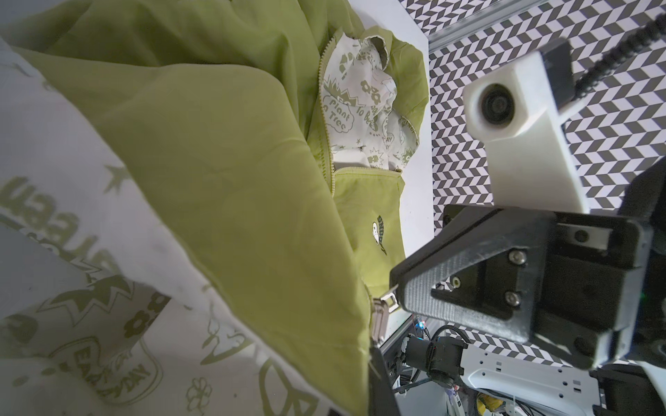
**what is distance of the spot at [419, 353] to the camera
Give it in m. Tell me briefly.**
The spot at [419, 353] sits 0.481 metres from the camera.

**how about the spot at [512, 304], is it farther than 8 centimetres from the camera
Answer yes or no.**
yes

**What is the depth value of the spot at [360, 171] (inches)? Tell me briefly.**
From where the picture was taken, the spot at [360, 171] is about 13.4 inches away.

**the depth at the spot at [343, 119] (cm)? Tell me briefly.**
The camera sees the spot at [343, 119] at a depth of 29.6 centimetres.

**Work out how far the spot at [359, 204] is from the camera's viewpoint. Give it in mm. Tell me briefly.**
Looking through the camera, the spot at [359, 204] is about 337 millimetres away.

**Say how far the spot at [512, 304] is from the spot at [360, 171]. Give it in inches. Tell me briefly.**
Straight-line distance, the spot at [512, 304] to the spot at [360, 171]: 10.0 inches.

